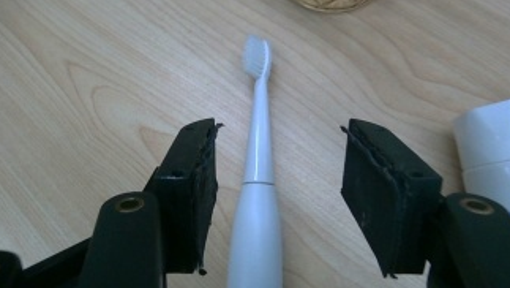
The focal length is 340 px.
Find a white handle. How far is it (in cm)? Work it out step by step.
Pixel: (256, 252)
Edges: (231, 248), (281, 248)
Apparent size = 281 - 231 = 50 px
Real size ≈ 2.2 cm
Depth = focal length · real size / apparent size = 340 · 2.2 / 50 = 15.0 cm
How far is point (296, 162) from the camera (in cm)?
18.1
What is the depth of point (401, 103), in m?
0.187
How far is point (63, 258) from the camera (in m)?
0.062
